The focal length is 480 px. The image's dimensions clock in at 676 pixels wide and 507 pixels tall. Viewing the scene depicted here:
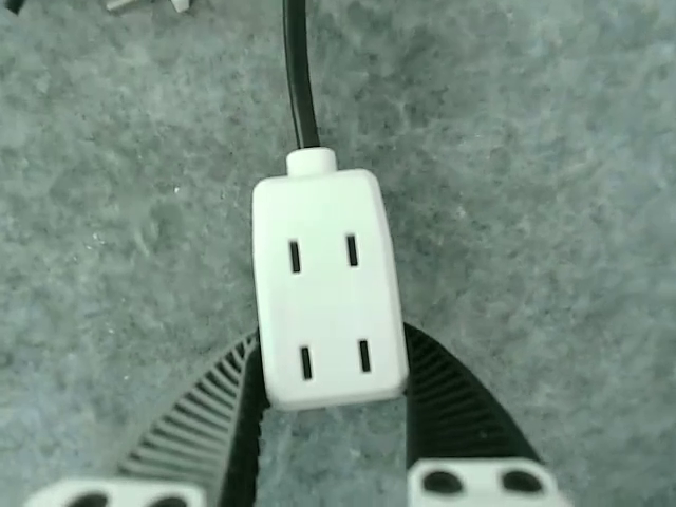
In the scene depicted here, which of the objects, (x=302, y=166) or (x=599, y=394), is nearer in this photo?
(x=302, y=166)

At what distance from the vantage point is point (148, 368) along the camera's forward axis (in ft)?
0.454

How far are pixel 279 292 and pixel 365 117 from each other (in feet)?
0.175

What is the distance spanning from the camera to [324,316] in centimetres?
10.1

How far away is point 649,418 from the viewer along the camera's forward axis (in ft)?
0.520

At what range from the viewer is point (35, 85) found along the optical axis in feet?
0.383

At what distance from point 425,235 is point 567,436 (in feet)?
0.280

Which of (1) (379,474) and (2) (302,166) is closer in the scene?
(2) (302,166)

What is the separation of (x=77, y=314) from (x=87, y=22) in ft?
0.245

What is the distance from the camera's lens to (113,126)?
120 mm

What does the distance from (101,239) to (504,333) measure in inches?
4.64

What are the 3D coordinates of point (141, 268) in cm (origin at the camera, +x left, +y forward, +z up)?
(5.1, 13.0, -0.5)

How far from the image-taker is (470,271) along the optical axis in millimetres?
139

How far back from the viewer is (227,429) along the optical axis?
0.086m

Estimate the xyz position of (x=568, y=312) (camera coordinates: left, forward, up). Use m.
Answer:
(-0.072, 0.145, -0.019)

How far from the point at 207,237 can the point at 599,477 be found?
0.496 ft

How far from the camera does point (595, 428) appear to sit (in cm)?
15.8

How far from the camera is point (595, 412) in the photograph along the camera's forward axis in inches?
6.15

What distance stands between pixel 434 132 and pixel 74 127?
0.092 metres

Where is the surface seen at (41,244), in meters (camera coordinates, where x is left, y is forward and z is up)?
(0.075, 0.127, 0.001)
